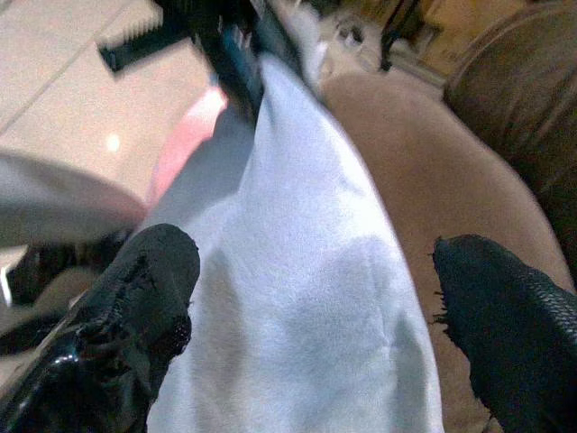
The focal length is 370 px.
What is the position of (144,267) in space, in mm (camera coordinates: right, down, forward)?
(-29, 11, 75)

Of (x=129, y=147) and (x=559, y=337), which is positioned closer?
(x=559, y=337)

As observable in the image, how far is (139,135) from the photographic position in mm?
874

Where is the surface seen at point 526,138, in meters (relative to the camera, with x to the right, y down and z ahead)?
(0.427, -0.134, 0.649)

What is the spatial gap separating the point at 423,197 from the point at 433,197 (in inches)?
0.69

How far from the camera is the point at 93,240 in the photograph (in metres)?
0.440

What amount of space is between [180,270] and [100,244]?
0.416 meters

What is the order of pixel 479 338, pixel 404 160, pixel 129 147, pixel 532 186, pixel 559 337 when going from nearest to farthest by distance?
pixel 559 337, pixel 479 338, pixel 404 160, pixel 532 186, pixel 129 147

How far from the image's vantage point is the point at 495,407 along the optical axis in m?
0.075

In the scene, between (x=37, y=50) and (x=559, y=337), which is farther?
(x=37, y=50)

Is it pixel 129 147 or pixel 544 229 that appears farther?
pixel 129 147

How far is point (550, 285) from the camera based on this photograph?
0.226 feet

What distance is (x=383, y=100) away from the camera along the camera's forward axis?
0.559m

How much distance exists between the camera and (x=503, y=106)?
0.660m

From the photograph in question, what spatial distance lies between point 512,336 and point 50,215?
0.411 meters

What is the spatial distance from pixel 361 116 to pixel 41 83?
80.1 centimetres

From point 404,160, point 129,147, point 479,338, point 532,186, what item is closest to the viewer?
point 479,338

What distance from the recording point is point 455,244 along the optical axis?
93 mm

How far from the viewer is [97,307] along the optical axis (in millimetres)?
63

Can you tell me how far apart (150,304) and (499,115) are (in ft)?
2.470

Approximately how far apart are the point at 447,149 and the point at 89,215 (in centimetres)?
48.5

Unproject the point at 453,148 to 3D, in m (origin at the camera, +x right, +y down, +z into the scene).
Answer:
(0.251, -0.098, 0.551)

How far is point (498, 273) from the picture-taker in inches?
3.04
